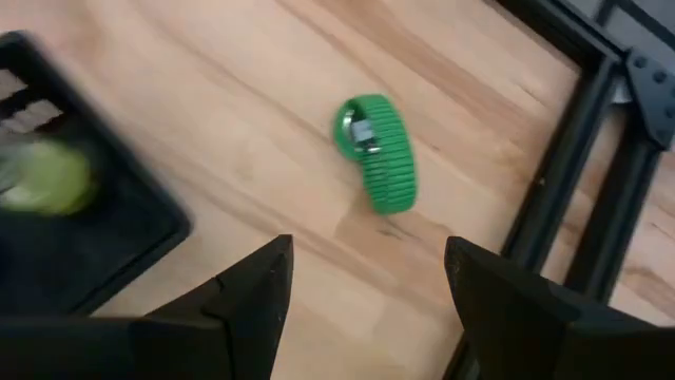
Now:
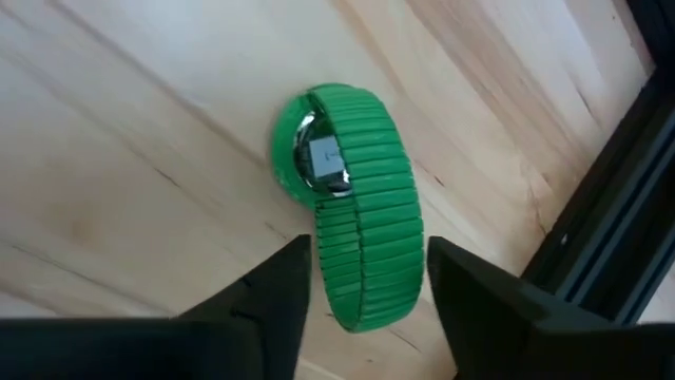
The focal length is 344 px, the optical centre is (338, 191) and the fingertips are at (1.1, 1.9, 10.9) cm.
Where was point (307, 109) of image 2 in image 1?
[349, 108]
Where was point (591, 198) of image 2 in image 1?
[555, 153]
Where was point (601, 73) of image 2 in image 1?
[538, 77]
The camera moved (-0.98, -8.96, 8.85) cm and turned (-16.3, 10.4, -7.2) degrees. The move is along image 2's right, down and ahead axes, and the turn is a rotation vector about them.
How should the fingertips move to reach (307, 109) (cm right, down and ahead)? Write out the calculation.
Same point in image 1: (349, 108)
Lens distortion: small
Corrected for the turn = (349, 108) rotated by (16.3, -10.4, 7.2) degrees = (302, -10)
Disparity in y = -10 - 109 = -119 px
Pixels from centre = -10 - 191 = -201 px
Depth = (focal length * move down - pixels from centre * move ahead) / disparity = (344 * (-8.96) - (-201) * 8.85) / (-119) = (-3082.24 - (-1778.85)) / (-119) = -1303.39 / (-119) = 11.0 cm
Right of the camera = (x - centre x) * depth / focal length = (307 - 338) * 11.0 / 344 = -1.0 cm
Down from the camera = (y - centre y) * depth / focal length = (109 - 191) * 11.0 / 344 = -2.6 cm
From the fingertips = (right, down, depth) - fingertips = (-1.0, -2.6, 11.0) - (1.1, 1.9, 10.9) = (-2.1, -4.5, 0.1) cm
Between the fingers? no
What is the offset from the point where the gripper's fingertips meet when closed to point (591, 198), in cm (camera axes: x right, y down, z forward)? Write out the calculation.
Same point in image 1: (555, 153)
Lens distortion: small
Corrected for the turn = (555, 153) rotated by (16.3, -10.4, 7.2) degrees = (495, 80)
Disparity in y = 80 - 198 = -118 px
Pixels from centre = 80 - 191 = -111 px
Depth = (focal length * move down - pixels from centre * move ahead) / disparity = (344 * (-8.96) - (-111) * 8.85) / (-118) = (-3082.24 - (-982.35)) / (-118) = -2099.89 / (-118) = 17.8 cm
Right of the camera = (x - centre x) * depth / focal length = (591 - 338) * 17.8 / 344 = 13.1 cm
Down from the camera = (y - centre y) * depth / focal length = (198 - 191) * 17.8 / 344 = 0.4 cm
From the fingertips = (right, down, depth) - fingertips = (13.1, 0.4, 17.8) - (1.1, 1.9, 10.9) = (12.0, -1.5, 6.9) cm
Between the fingers? no
